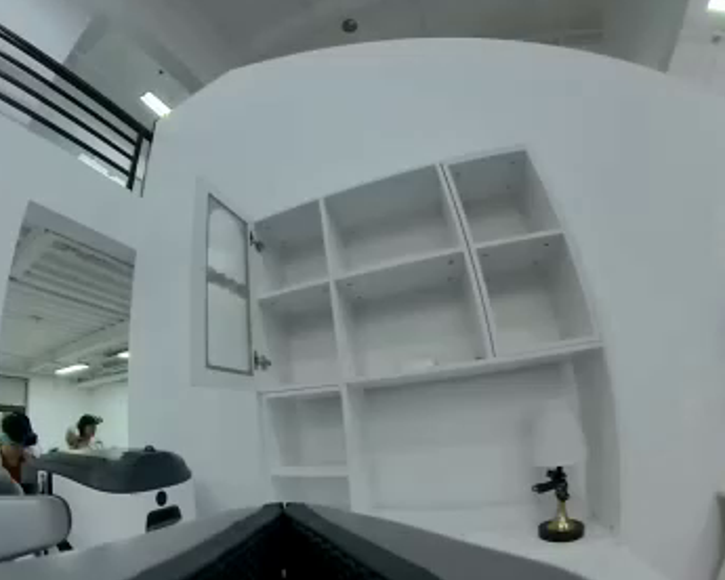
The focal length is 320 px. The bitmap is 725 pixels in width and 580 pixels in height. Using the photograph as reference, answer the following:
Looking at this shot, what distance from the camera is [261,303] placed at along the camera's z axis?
1.088 m

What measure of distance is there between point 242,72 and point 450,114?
1807 millimetres

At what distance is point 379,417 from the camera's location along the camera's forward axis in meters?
1.056

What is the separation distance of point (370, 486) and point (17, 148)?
2.577m

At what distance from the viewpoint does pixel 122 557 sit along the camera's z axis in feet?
0.131

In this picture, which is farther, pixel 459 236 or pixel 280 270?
pixel 280 270

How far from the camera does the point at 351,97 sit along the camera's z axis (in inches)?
66.21

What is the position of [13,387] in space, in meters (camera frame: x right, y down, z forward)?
(-6.123, 1.458, 3.332)

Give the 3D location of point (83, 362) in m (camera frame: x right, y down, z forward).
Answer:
(-4.175, 0.941, 3.528)

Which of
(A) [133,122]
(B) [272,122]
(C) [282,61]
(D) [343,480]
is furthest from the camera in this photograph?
(A) [133,122]

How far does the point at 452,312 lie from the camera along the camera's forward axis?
1.132 metres

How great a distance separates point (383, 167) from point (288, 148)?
0.570m

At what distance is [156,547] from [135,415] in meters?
1.905

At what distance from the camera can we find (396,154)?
1.435 meters

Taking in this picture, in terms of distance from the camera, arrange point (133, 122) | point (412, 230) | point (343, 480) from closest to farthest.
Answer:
point (343, 480)
point (412, 230)
point (133, 122)

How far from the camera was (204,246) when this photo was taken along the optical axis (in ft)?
2.821

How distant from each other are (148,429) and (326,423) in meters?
1.072

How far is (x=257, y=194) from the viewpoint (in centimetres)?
159.7

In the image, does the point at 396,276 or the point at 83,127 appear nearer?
the point at 396,276

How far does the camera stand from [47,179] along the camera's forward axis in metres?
1.352

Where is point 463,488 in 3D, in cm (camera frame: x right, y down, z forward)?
(35.4, 61.4, 90.7)

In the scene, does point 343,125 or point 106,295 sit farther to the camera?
point 106,295

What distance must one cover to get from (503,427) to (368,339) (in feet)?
1.789
